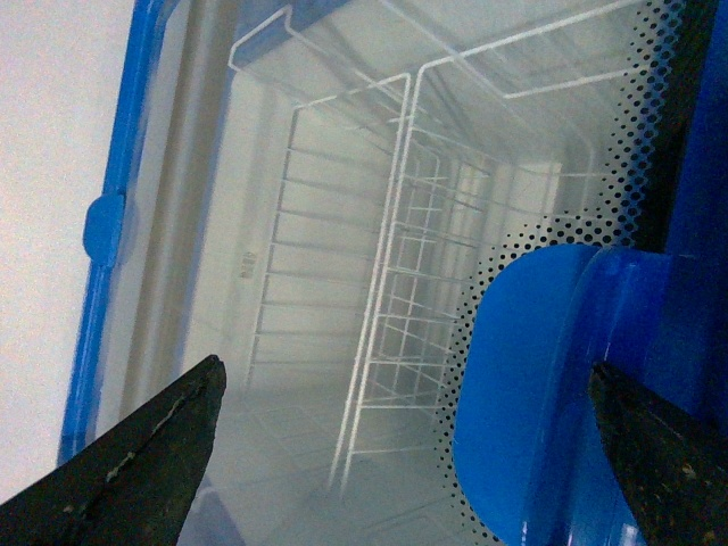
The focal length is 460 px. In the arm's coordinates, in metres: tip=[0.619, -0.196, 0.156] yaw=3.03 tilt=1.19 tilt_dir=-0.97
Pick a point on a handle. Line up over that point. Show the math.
Handle: at (534, 386)
Where the gripper would land: (500, 380)
Error right in the image: about 0.010 m
Error up in the image: about -0.002 m
Image right, in the arm's axes = (cos(yaw), sin(yaw)) = (cos(3.03), sin(3.03)) = (-0.994, 0.111)
Image up, in the arm's axes = (-sin(yaw), cos(yaw)) = (-0.111, -0.994)
Move = error right * image right + error up * image up = 0.010 * (-0.994, 0.111) + (-0.002) * (-0.111, -0.994) = (-0.010, 0.003) m
Target = tip + move = (0.619, -0.196) + (-0.010, 0.003) = (0.609, -0.193) m
Distance to move = sqrt((-0.010)^2 + 0.003^2) = 0.010 m
Lined up to begin with (within 0.02 m)? 0.010 < 0.02, so yes
